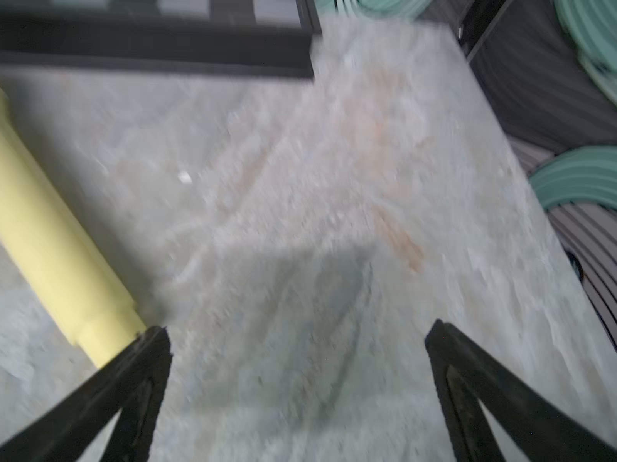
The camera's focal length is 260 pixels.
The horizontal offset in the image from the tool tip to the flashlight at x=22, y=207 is 15.7 cm left.
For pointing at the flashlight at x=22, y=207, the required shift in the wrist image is up.
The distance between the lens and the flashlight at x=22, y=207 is 15.0 cm.
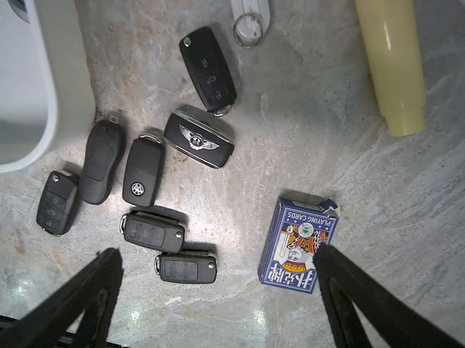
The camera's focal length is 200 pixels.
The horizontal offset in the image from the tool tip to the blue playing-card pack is 8.3 cm right.
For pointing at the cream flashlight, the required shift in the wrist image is up.
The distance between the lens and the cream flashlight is 17.2 cm.
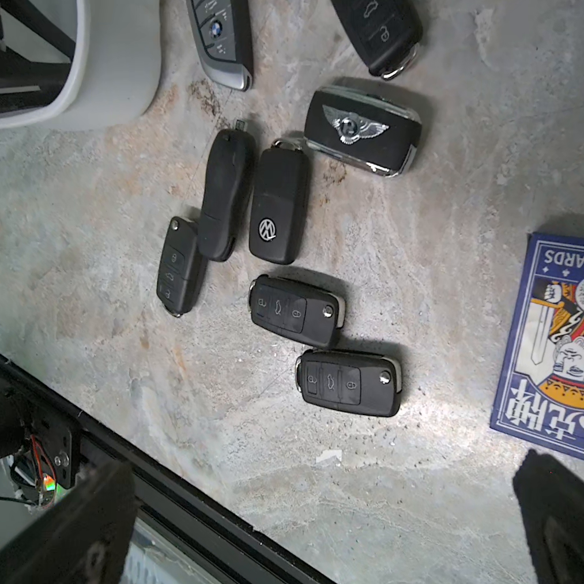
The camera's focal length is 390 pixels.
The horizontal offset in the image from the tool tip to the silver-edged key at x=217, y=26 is 7.0 cm left.
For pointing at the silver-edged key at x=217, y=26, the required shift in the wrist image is up.
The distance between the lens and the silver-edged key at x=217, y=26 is 24.5 cm.
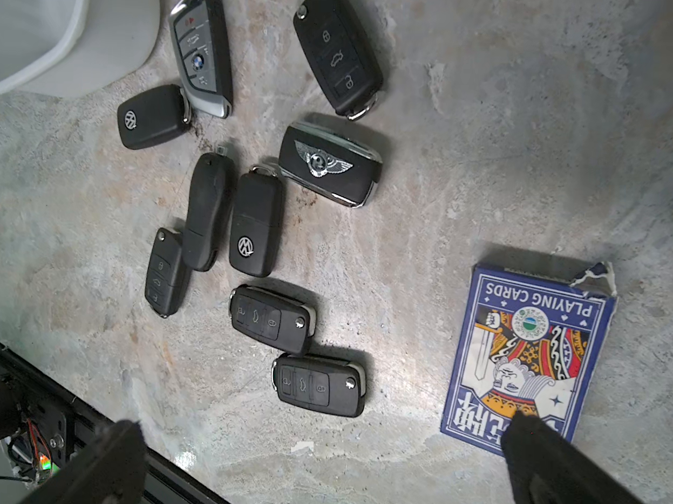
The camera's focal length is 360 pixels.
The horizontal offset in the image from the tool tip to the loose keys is 4.2 cm left.
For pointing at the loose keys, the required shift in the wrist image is up.
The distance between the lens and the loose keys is 23.8 cm.
